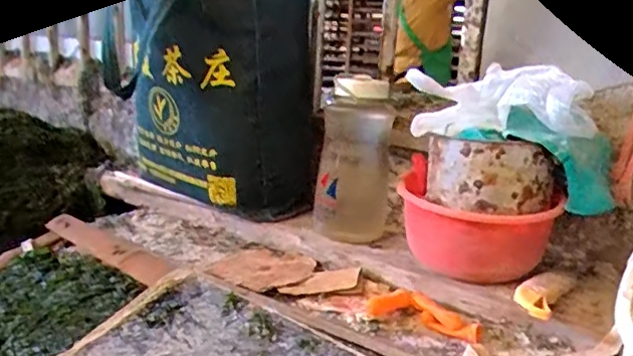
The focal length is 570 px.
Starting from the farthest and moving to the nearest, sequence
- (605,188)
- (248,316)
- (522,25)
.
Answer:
(522,25) > (605,188) > (248,316)

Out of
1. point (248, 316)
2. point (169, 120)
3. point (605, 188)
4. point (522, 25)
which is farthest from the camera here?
point (169, 120)

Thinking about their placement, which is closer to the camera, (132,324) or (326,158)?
(132,324)

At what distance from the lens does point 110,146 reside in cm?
121.8

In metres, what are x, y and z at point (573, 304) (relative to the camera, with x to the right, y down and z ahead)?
(0.260, 0.128, 0.577)

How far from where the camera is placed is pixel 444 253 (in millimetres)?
610

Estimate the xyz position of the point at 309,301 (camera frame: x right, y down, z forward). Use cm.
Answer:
(-0.7, 13.4, 62.2)

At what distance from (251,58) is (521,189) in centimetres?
36.6

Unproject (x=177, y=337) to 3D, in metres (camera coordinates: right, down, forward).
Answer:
(-0.128, 0.147, 0.525)

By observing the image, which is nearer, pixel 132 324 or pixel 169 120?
pixel 132 324

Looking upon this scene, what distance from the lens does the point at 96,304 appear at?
0.61 meters

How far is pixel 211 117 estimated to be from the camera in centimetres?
77.1

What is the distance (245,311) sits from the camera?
21.18 inches

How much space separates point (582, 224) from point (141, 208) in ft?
2.04

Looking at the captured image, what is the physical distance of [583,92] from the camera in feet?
1.89

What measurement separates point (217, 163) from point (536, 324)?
0.43 meters

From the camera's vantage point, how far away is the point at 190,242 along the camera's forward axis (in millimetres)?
797

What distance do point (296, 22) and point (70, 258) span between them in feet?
1.39

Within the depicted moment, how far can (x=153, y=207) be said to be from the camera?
878 millimetres

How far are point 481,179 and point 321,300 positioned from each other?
21.5 cm

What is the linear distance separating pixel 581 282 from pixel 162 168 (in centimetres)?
56.3

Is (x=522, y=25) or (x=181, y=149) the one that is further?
(x=181, y=149)

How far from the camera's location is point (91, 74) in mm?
1172
